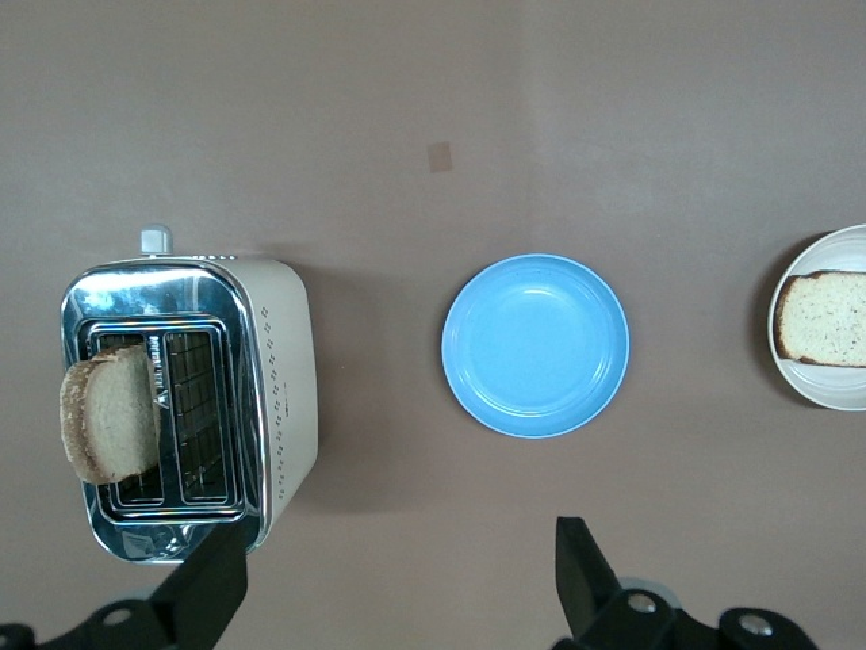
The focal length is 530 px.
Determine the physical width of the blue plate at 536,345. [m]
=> My estimate is 0.200 meters.
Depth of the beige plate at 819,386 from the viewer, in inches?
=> 22.4 inches or so.
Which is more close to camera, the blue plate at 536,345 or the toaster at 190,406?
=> The toaster is closer to the camera.
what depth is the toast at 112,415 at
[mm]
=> Its depth is about 387 millimeters.
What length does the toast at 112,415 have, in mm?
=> About 98 millimeters, I think.
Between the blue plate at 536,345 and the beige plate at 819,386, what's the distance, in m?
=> I'd say 0.313 meters.
